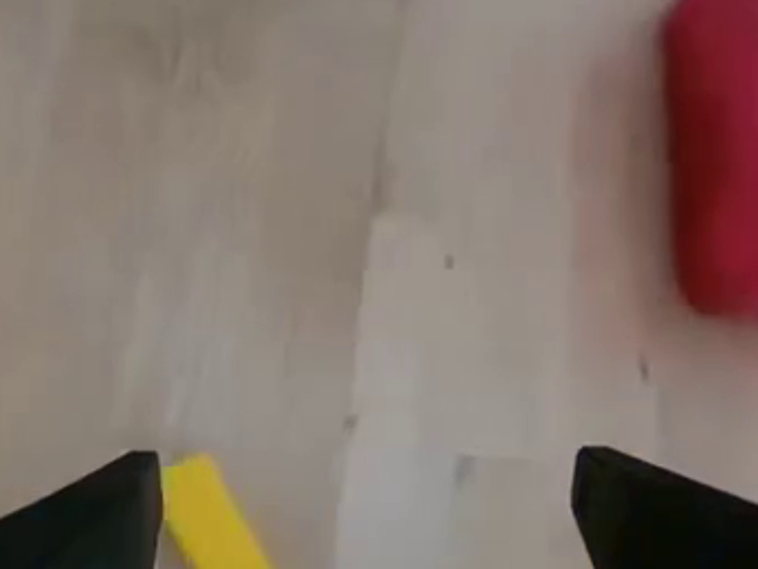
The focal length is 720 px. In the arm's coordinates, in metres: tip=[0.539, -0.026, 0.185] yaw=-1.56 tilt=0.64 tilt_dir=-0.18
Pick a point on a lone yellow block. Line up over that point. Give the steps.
Lone yellow block: pixel (232, 556)
Where the gripper would land: (263, 524)
Offset right in the picture ≈ -0.013 m
Offset up in the picture ≈ -0.012 m
Picture right, in the arm's axes = (cos(yaw), sin(yaw)) = (cos(-1.56), sin(-1.56)) = (0.011, -1.000)
Picture up, in the arm's axes = (-sin(yaw), cos(yaw)) = (1.000, 0.011)
Move = offset right × picture right + offset up × picture up = -0.013 × (0.011, -1.000) + (-0.012) × (1.000, 0.011) = (-0.012, 0.013) m
Goal = tip + move = (0.539, -0.026) + (-0.012, 0.013) = (0.527, -0.013) m
Distance to move = √((-0.012)² + 0.013²) = 0.018 m
Lined up before moving (within 0.02 m)? 0.018 < 0.02, so yes
